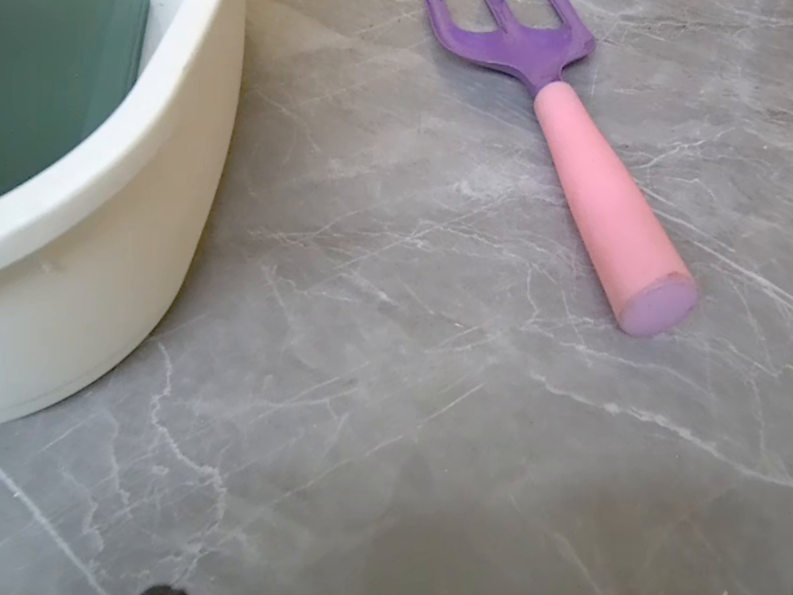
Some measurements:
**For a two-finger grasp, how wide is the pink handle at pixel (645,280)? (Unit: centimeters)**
Approximately 2.3 cm.

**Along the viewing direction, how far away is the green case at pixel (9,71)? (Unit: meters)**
About 0.217 m from the camera.

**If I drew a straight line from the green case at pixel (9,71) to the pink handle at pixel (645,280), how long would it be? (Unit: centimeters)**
approx 22.1 cm

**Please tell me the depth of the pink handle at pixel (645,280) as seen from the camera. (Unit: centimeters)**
19.1 cm, roughly.

